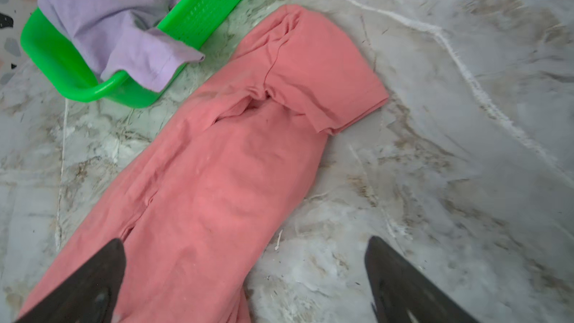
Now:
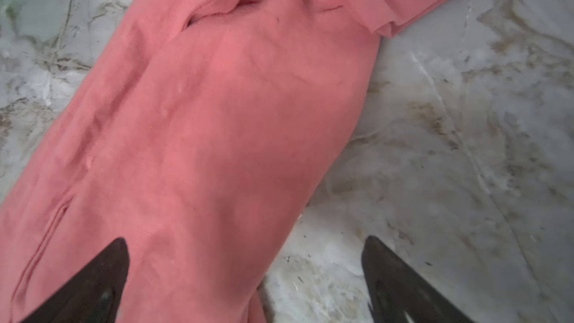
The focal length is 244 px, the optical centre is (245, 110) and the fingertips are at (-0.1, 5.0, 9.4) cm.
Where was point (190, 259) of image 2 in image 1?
[206, 262]
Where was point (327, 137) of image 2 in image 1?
[290, 192]
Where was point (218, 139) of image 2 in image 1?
[227, 189]
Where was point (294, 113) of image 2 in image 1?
[273, 177]
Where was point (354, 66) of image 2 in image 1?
[309, 151]
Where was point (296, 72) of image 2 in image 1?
[276, 152]
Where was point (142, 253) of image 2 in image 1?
[176, 259]
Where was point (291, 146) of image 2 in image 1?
[270, 196]
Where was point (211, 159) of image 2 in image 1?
[222, 201]
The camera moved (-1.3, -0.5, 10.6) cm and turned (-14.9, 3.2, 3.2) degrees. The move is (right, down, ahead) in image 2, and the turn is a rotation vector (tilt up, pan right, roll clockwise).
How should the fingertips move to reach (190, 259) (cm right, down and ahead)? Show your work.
Same point in image 1: (206, 262)
Lens distortion: small
With the camera's turn undone = (206, 262) rotated by (14.9, -3.2, -3.2) degrees = (203, 188)
Disparity in y = 188 - 259 = -71 px
Pixels from centre = 188 - 110 = 78 px
Depth = (focal length · move down - pixels from centre · move ahead) / disparity = (244 · (-0.5) - 78 · 10.6) / (-71) = (-122 - 826.8) / (-71) = -948.8 / (-71) = 13.4 cm
Right of the camera ≈ -3.0 cm
Down from the camera ≈ 7.7 cm
Offset = (right, down, depth) - fingertips = (-3.0, 7.7, 13.4) - (-0.1, 5.0, 9.4) = (-2.9, 2.7, 4.0) cm
Is that point where the fingertips would close? no
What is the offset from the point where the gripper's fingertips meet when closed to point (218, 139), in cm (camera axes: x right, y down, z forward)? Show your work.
Same point in image 1: (227, 189)
Lens distortion: small, but non-square pixels can throw off triangulation
Estimated depth ≈ 13.6 cm
Right of the camera = (x - centre x) · depth / focal length = (218 - 245) · 13.6 / 244 = -1.5 cm
Down from the camera = (y - centre y) · depth / focal length = (139 - 110) · 13.6 / 244 = 1.6 cm
Offset = (right, down, depth) - fingertips = (-1.5, 1.6, 13.6) - (-0.1, 5.0, 9.4) = (-1.4, -3.4, 4.2) cm
Is that point where the fingertips would close? no
